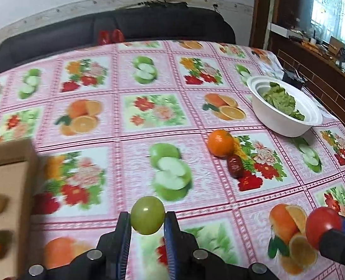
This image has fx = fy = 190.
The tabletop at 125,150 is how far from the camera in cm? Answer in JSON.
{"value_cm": 24.9}

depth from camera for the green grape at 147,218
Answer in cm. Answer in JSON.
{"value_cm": 10.7}

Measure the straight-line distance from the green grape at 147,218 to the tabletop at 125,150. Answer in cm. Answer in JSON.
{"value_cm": 15.3}

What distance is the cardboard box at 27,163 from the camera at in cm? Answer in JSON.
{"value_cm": 17.7}

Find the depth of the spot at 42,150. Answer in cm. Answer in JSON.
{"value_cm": 23.7}

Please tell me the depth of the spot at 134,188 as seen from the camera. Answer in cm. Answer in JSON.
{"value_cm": 20.9}

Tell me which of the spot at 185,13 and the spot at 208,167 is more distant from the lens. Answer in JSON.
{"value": "spot at 185,13"}

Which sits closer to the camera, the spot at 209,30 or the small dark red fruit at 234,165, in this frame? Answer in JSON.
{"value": "small dark red fruit at 234,165"}

